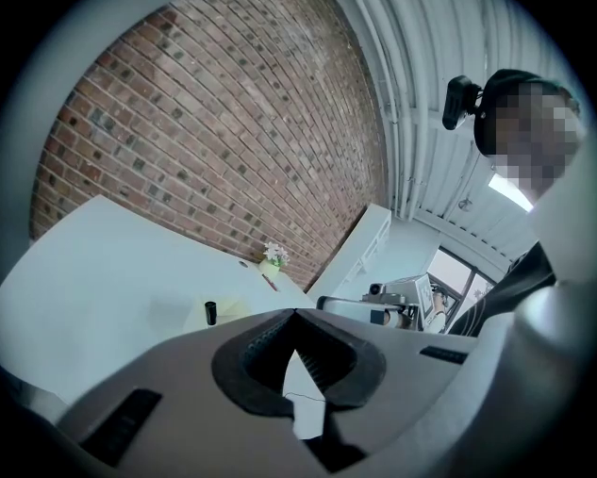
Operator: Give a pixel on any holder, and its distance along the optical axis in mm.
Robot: (210, 313), 183 mm
